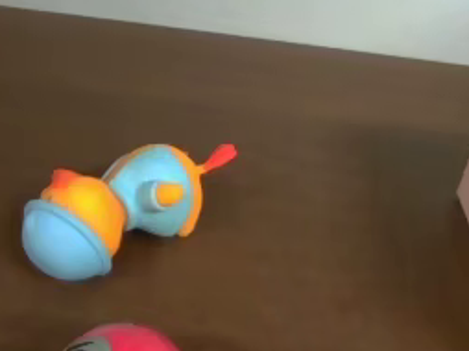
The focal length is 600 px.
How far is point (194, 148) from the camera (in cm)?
44.1
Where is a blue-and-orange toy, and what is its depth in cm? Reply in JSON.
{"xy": [144, 198], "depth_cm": 32.8}
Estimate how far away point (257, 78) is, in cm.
55.1
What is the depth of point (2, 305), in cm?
30.1
